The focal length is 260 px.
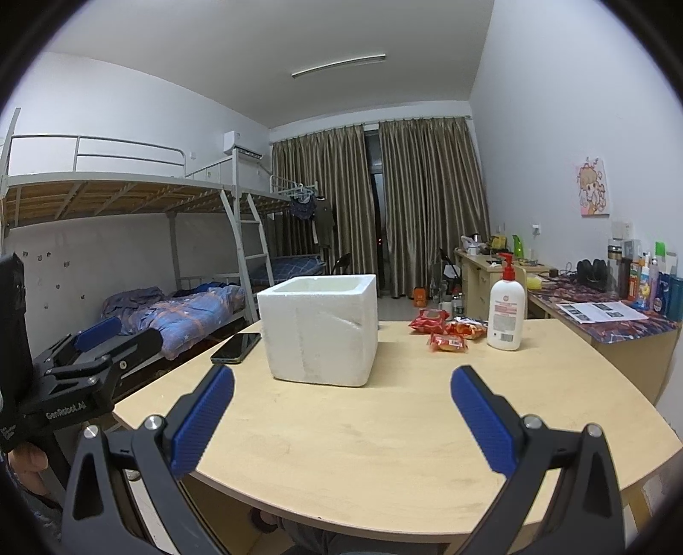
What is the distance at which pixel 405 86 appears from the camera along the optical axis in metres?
2.719

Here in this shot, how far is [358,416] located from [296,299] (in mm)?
194

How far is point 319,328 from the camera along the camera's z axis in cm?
39.4

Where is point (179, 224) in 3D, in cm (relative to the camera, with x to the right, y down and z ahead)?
(-175.4, -72.3, 238.1)

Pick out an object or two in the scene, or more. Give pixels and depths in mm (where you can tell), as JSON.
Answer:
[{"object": "black phone", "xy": [236, 347], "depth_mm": 570}, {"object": "white pump bottle", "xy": [506, 308], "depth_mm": 438}, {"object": "cluttered desk", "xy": [606, 316]}]

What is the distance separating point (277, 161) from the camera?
3946 mm

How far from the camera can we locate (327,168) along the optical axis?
3723 mm

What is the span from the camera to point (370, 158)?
3646 millimetres

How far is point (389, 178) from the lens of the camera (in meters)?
3.485

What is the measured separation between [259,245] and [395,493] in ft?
12.849

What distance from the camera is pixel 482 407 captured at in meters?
0.080

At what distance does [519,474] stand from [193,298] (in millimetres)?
1821

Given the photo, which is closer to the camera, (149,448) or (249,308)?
(149,448)

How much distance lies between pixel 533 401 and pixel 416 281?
346.4cm

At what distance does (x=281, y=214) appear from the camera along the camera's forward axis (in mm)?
4107

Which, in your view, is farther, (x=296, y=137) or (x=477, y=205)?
(x=296, y=137)

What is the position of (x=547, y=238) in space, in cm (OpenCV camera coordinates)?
(154.3, -40.0, 149.4)

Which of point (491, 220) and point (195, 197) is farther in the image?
point (491, 220)
